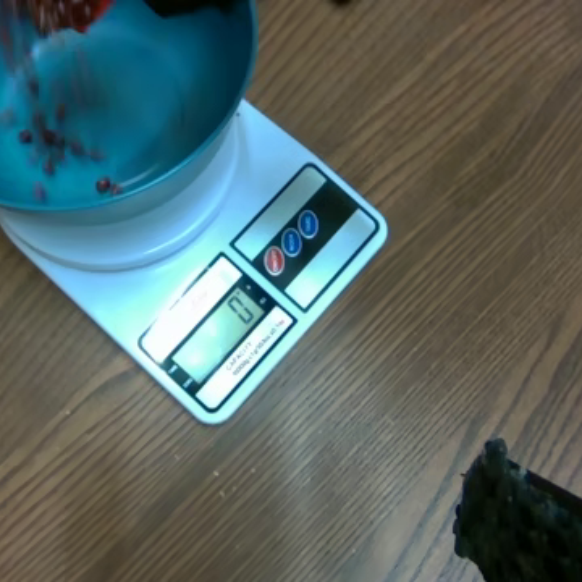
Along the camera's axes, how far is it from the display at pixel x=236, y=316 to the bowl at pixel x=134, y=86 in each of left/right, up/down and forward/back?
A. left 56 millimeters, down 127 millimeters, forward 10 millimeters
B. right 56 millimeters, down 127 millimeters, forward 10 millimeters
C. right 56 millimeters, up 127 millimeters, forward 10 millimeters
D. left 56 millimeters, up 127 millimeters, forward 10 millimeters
D
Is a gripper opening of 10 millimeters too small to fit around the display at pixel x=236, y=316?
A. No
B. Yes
B
